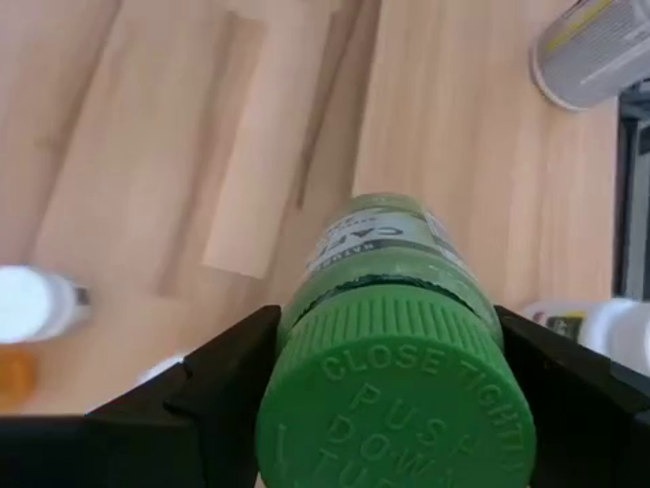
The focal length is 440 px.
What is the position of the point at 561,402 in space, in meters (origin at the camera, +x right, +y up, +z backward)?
(0.039, -0.026, -0.071)

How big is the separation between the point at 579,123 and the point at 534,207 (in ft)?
0.259

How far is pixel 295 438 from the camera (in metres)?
0.067

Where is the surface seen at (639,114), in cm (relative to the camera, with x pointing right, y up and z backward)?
(26.6, 10.9, -36.1)

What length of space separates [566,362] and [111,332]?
0.257m

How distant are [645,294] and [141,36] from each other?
1.614 metres

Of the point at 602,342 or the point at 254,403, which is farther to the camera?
the point at 602,342

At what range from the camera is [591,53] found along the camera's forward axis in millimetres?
267

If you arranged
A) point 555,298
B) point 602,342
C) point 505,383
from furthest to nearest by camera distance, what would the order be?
point 555,298 → point 602,342 → point 505,383

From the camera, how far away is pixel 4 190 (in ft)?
0.867

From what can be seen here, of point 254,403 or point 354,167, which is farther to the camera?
point 354,167

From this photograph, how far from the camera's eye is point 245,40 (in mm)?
311

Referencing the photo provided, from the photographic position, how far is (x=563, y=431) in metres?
0.071

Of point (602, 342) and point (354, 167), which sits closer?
point (602, 342)

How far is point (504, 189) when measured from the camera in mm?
293

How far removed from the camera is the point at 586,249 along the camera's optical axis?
0.302 meters

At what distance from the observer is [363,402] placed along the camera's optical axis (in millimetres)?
65

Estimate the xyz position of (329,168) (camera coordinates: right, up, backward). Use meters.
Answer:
(0.004, 0.052, -0.312)

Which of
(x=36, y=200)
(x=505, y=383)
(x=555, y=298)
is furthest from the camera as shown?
(x=555, y=298)

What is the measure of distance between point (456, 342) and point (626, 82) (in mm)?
297

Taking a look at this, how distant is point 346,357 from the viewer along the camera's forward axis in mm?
63

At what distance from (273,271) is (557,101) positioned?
9.16 inches

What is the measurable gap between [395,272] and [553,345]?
0.032 meters
